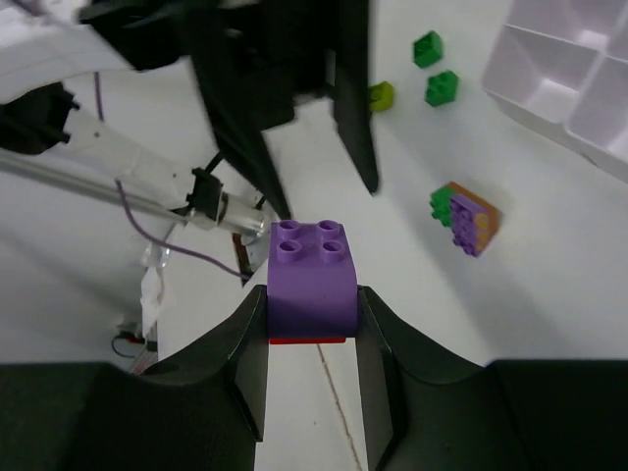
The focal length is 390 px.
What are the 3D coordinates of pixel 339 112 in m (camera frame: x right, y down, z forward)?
(0.011, -0.079, 0.240)

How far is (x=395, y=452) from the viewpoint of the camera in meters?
0.076

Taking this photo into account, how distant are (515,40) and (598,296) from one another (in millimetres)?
226

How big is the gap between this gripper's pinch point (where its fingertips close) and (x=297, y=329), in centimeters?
2.0

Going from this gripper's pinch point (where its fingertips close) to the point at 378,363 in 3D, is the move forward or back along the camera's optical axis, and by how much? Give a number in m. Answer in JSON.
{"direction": "back", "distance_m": 0.057}

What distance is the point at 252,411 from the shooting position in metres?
0.095

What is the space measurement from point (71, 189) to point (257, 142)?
0.845 metres

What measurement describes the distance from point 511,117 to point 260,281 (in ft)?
1.487

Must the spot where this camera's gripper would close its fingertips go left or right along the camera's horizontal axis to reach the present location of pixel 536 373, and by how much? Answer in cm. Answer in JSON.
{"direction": "right", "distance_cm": 2.2}

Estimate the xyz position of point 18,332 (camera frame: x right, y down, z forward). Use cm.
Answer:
(-101.3, 30.7, 127.6)

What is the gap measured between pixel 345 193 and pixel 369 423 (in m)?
0.467

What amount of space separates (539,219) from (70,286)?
133.4 cm

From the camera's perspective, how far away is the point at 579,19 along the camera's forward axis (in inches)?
13.54

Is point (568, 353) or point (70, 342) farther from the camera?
point (70, 342)

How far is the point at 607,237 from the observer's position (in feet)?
0.994

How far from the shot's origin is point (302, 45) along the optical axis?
0.221 meters

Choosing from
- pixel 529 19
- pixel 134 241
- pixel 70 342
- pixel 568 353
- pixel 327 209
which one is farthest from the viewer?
pixel 70 342

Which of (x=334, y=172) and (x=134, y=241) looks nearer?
(x=334, y=172)

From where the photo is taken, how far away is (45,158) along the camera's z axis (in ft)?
2.644

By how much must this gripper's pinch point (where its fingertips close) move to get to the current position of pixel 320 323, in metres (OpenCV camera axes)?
(0.003, 0.007, -0.017)

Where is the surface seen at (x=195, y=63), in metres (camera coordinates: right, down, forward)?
(-0.061, -0.086, 0.186)

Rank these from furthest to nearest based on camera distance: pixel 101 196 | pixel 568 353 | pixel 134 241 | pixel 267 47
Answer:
pixel 134 241 → pixel 101 196 → pixel 568 353 → pixel 267 47

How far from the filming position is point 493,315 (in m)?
0.356

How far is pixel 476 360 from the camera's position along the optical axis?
0.357 metres

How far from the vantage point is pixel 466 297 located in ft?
1.249

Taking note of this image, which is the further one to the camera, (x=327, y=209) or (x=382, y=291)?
(x=327, y=209)

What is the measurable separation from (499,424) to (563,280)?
1.097 feet
